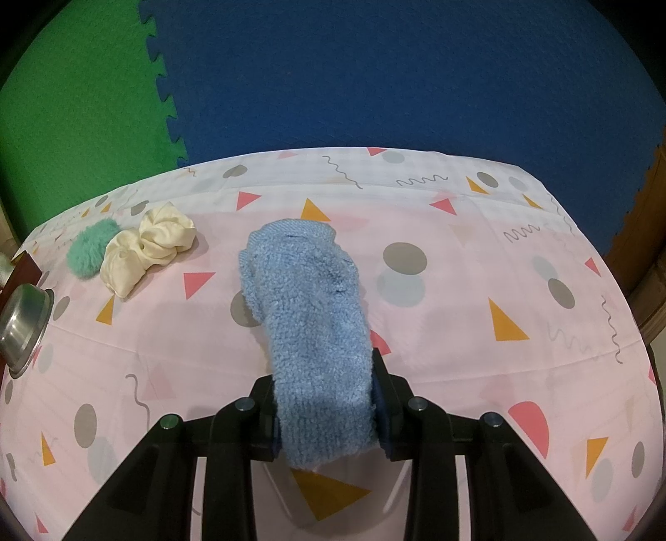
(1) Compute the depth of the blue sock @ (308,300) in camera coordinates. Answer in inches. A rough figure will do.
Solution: The camera is 4 inches from the blue sock @ (308,300).
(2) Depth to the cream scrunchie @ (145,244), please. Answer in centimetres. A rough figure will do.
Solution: That's 16 centimetres.
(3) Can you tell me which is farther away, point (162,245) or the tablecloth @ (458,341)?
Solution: Point (162,245) lies farther out.
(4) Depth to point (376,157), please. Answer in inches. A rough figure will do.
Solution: The camera is 11 inches from point (376,157).
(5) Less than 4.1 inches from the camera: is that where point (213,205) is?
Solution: Nope.
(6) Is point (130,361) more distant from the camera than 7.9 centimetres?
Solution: Yep.
